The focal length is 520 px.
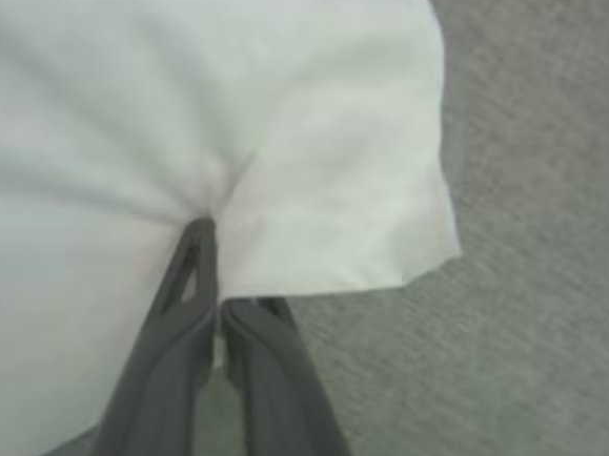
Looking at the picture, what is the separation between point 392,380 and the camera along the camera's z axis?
10.4cm

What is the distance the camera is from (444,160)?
106 millimetres

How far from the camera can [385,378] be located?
104 mm

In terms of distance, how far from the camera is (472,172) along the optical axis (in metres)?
0.11

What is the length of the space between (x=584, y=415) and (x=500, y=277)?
3.3 centimetres

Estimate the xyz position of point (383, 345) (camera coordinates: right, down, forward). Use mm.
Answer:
(14, 22, 103)

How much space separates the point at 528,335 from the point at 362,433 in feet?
0.12

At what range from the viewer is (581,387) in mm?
116

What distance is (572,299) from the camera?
4.53 inches

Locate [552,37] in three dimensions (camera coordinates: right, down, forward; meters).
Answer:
(0.050, -0.039, 0.113)

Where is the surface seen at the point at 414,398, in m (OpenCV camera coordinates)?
(0.020, 0.032, 0.106)

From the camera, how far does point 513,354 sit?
111 mm

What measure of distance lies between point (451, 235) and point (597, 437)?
51 mm

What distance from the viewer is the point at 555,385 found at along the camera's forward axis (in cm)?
11.5

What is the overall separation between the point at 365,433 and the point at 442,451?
0.052 ft

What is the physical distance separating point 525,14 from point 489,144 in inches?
1.11

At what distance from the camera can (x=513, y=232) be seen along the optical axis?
11.1 centimetres
